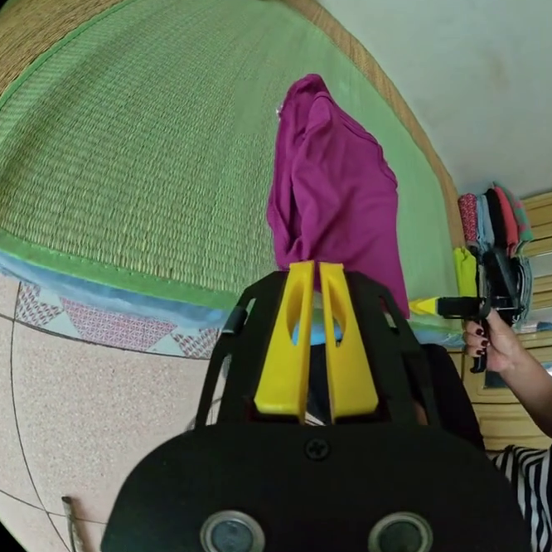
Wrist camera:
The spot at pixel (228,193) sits 231 mm from the camera.
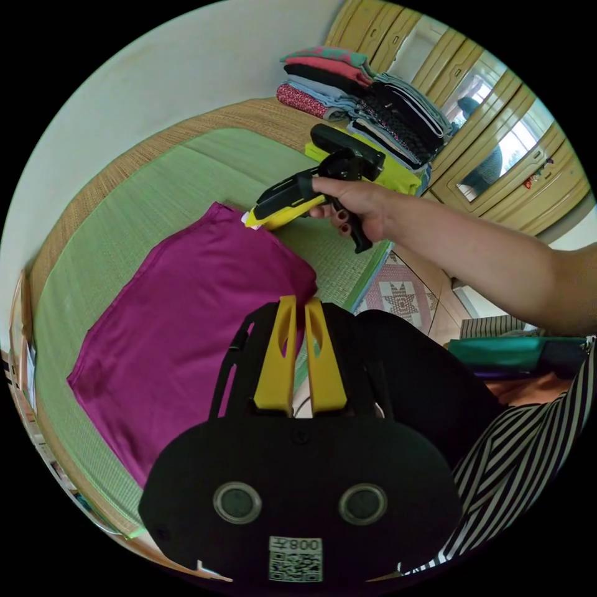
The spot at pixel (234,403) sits 60 mm from the camera.
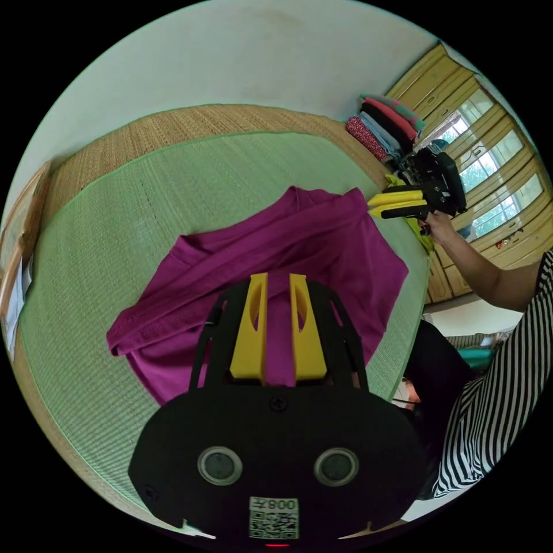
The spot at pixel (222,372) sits 60 mm from the camera.
